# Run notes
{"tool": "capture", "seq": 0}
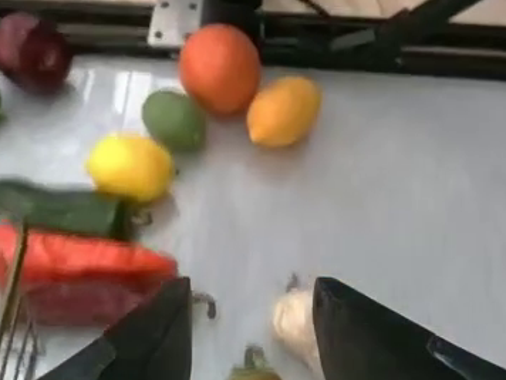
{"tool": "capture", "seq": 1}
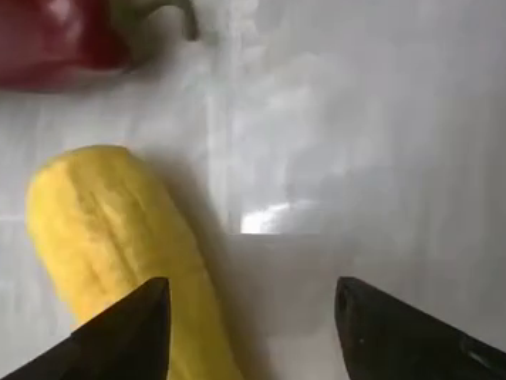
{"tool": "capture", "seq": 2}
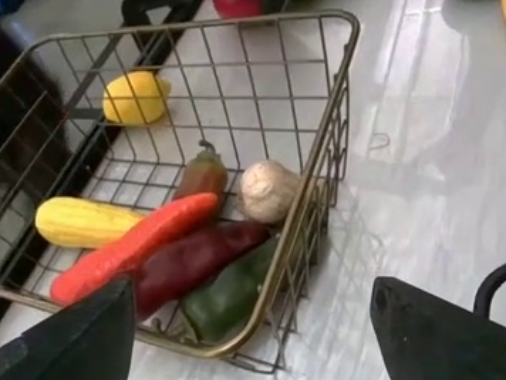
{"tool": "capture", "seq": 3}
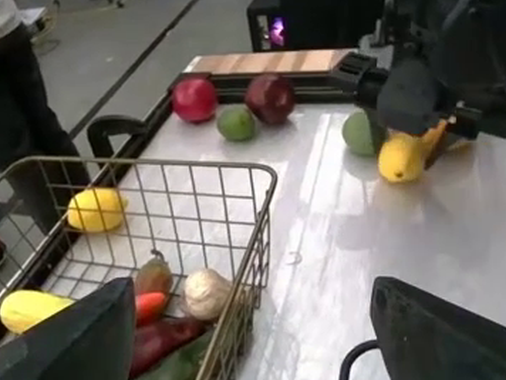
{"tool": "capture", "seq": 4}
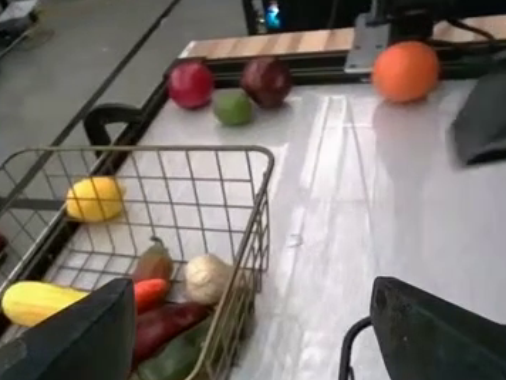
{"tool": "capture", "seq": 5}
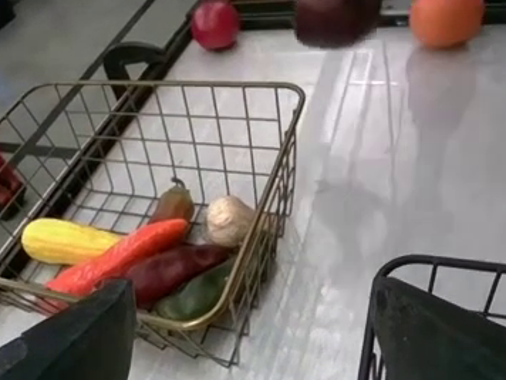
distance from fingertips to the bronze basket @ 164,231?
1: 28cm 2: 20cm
1
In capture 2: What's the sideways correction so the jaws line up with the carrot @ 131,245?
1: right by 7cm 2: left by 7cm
2
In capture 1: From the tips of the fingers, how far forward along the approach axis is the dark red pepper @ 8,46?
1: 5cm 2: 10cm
1
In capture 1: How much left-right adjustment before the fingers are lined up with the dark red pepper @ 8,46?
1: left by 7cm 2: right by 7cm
1
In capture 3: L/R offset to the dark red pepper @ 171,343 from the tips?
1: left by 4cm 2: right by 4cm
1
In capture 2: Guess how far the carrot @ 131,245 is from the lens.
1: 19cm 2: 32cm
2
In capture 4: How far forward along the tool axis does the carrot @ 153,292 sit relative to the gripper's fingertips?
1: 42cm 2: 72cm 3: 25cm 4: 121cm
3
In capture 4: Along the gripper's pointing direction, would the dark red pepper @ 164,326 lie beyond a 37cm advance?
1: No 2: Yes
1
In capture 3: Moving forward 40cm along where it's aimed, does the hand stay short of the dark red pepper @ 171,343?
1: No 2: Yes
1
